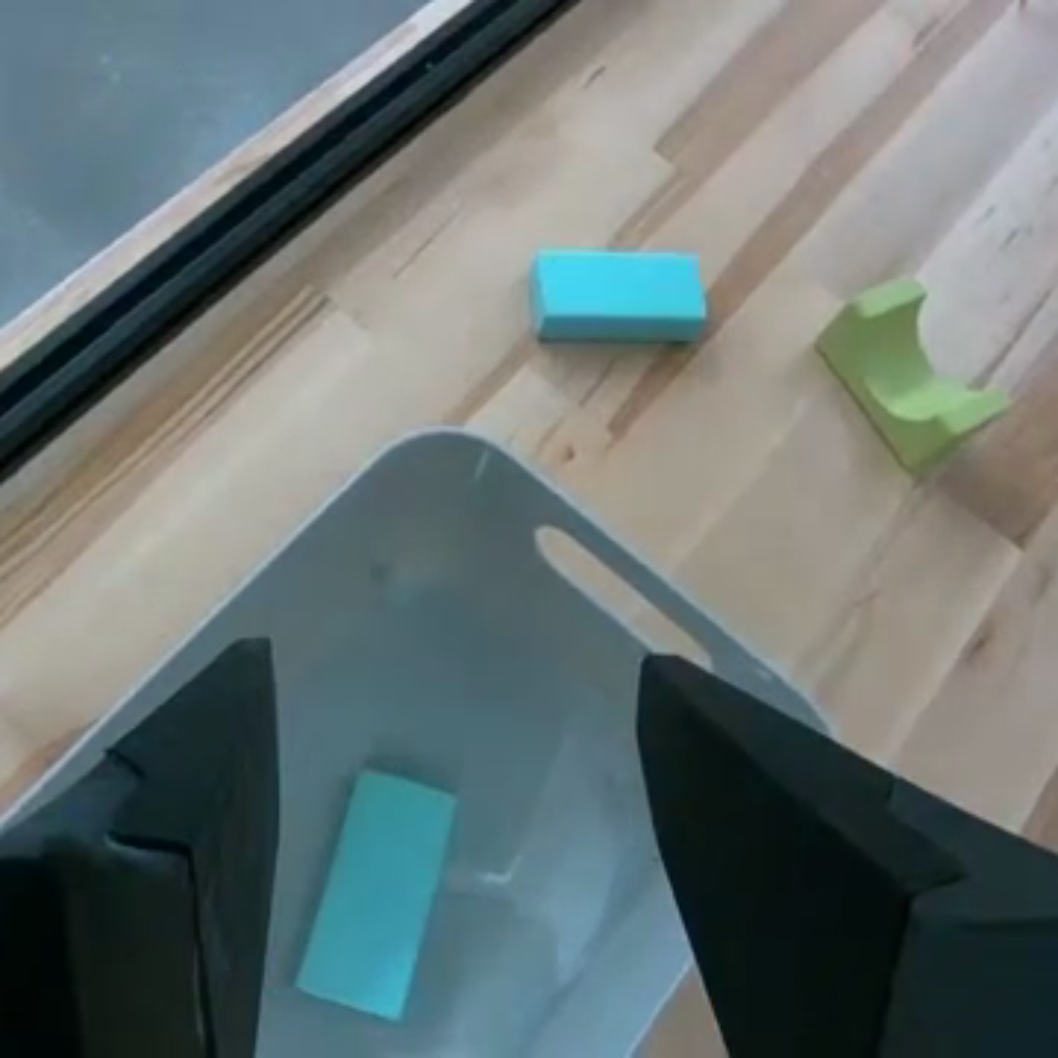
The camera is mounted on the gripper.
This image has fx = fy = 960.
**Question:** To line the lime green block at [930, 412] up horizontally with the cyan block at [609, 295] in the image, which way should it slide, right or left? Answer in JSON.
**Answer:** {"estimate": "left"}

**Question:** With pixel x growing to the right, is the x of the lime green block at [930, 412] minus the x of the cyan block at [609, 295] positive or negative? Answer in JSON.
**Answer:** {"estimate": "positive"}

